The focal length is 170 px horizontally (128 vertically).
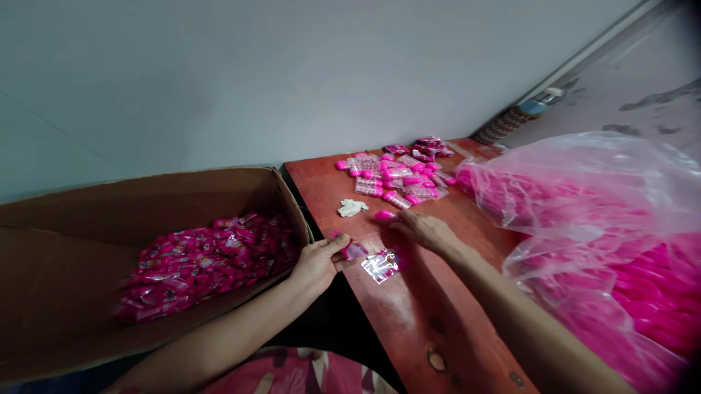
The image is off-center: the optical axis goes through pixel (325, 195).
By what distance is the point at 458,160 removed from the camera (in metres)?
0.606

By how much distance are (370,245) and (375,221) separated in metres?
0.075

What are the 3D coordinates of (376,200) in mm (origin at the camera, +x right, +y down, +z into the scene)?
(127, 17, 424)

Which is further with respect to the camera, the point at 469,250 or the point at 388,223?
the point at 388,223

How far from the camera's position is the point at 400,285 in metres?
0.303

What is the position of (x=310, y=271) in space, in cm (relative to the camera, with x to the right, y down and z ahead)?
(-2.1, 13.7, 23.1)

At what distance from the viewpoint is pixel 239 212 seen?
2.181 feet

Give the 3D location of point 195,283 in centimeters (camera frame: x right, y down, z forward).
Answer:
(-43.3, 39.0, 56.7)

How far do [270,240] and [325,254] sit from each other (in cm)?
40.0

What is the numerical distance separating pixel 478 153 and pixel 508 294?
0.679 metres

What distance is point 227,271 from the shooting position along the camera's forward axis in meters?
0.580

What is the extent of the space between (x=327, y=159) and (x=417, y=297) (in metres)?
0.459

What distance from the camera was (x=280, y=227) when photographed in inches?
25.17

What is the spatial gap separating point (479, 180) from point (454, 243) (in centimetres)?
29.2

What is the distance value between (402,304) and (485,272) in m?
0.147

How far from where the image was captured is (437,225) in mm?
294

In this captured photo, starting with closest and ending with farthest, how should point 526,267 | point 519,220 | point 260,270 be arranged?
point 526,267, point 519,220, point 260,270

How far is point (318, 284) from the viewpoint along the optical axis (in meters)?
0.235

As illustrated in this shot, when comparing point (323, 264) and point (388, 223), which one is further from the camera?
point (388, 223)

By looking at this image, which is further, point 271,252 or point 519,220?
point 271,252

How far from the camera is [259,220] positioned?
0.651 m

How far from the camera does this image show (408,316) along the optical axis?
0.277 meters

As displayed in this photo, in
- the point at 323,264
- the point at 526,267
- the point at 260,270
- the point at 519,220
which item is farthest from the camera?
the point at 260,270
